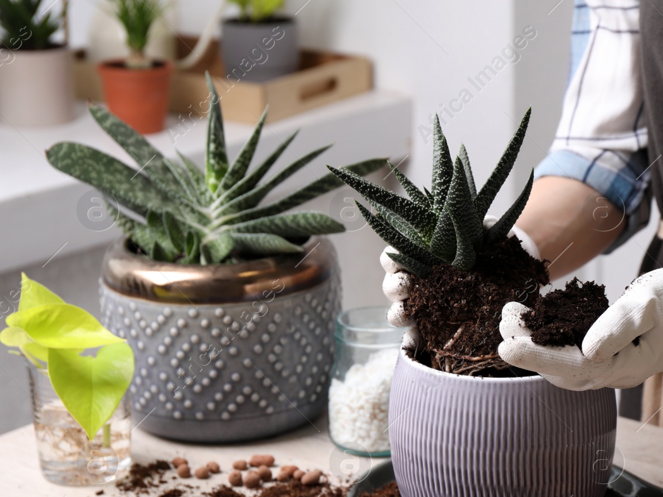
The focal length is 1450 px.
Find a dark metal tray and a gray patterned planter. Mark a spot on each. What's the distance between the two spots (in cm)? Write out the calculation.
Dark metal tray: pixel (620, 485), depth ≈ 112.9 cm
Gray patterned planter: pixel (224, 341), depth ≈ 117.7 cm
Difference across the image ≈ 33.6 cm
Depth difference = 117.7 − 112.9 = 4.8 cm
Distance = √(difference across the image² + depth difference²) = √(33.6² + 4.8²) = 33.9 cm
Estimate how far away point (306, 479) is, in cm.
115.1
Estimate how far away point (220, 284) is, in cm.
116.6
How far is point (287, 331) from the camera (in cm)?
119.9
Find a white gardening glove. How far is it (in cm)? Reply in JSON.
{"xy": [650, 320], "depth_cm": 98.1}
